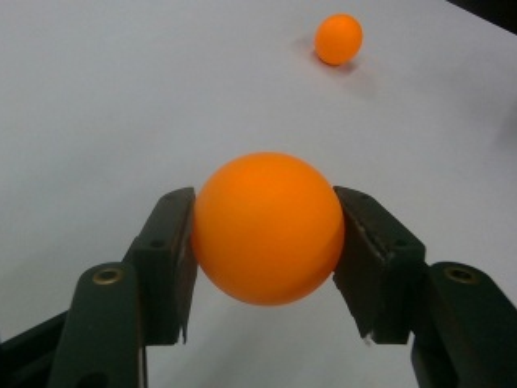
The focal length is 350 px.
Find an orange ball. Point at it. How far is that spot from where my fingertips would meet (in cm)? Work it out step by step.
Where the fingertips would meet: at (259, 217), depth: about 11.4 cm
Orange ball: at (340, 29), depth: about 28.3 cm
Ahead = object depth - fingertip depth = 28.3 - 11.4 = 16.9 cm
Right of the fingertips: about 8.0 cm
Down from the fingertips: about -14.1 cm
Total distance = sqrt(ahead^2 + right^2 + down^2) = sqrt(16.9^2 + 8.0^2 + (-14.1)^2) = 23.4 cm
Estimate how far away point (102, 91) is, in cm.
24.1
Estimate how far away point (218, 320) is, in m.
0.166
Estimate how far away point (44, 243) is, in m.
0.172
